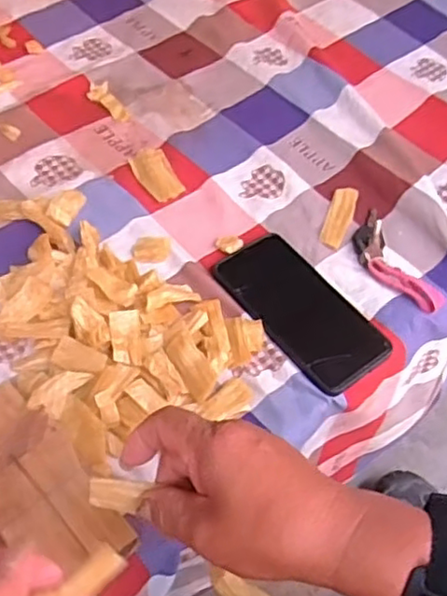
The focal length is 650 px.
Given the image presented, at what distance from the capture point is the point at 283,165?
0.672 metres

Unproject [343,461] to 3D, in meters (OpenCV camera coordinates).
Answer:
(0.136, 0.184, 0.725)

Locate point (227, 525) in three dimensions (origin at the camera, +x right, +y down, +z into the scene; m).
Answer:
(0.002, 0.115, 0.327)

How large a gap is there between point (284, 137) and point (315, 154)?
0.040 meters

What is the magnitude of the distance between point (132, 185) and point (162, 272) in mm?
112

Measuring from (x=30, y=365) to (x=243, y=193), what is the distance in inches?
10.48

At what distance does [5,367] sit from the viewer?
53.3 cm

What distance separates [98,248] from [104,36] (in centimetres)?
33.4

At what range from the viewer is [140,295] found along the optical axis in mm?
557

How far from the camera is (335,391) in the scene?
0.527m

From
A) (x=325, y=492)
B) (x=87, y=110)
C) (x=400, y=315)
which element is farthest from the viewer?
(x=87, y=110)

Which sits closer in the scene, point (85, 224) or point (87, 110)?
point (85, 224)

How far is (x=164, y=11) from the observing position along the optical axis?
82.3 centimetres

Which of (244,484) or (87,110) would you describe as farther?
(87,110)

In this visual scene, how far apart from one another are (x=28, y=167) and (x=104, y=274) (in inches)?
6.98

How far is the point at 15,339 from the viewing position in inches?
21.54

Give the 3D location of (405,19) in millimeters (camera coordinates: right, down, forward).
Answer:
(229, -350, 824)

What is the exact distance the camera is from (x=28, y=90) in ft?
2.397

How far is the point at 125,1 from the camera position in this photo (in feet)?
2.732

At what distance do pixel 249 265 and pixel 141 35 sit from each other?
371 mm

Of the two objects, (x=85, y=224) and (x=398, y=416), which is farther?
(x=398, y=416)

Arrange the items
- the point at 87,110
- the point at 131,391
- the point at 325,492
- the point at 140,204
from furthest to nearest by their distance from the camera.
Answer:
1. the point at 87,110
2. the point at 140,204
3. the point at 131,391
4. the point at 325,492

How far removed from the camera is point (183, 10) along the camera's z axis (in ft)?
2.701
